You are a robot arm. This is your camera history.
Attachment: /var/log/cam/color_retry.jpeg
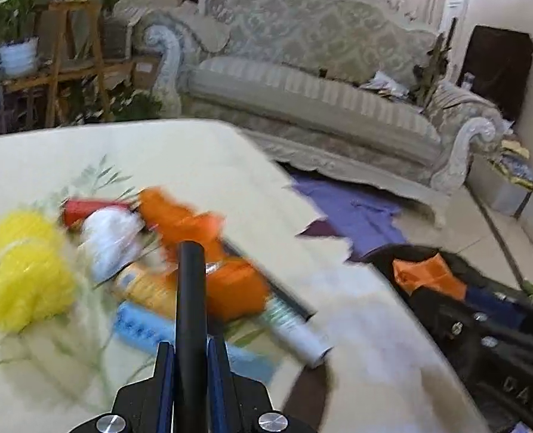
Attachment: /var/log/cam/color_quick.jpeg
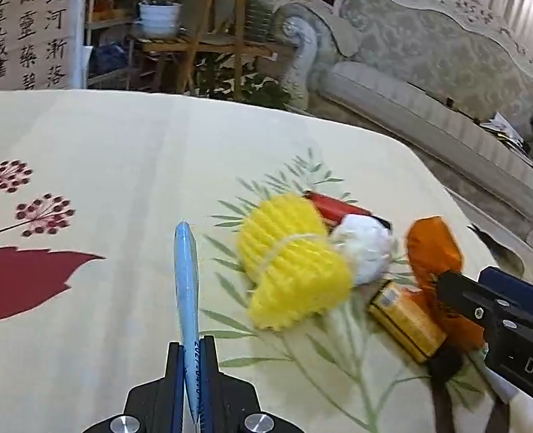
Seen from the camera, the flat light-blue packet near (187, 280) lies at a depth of 0.13 metres.
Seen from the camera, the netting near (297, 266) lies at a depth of 0.17 metres.
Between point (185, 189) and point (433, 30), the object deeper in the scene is point (433, 30).
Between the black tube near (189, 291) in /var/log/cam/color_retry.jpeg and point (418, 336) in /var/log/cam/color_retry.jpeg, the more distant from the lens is point (418, 336) in /var/log/cam/color_retry.jpeg.
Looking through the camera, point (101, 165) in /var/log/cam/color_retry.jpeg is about 0.33 metres away.
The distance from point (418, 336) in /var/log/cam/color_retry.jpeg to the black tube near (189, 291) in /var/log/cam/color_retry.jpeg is 0.19 metres.
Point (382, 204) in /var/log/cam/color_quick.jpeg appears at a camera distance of 0.33 metres.
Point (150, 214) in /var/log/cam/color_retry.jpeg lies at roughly 0.19 metres from the camera.
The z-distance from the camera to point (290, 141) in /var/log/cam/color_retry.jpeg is 1.74 metres.
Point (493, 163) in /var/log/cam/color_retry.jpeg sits 2.40 metres from the camera.
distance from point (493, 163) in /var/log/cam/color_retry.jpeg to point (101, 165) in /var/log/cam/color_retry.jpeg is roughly 2.84 metres
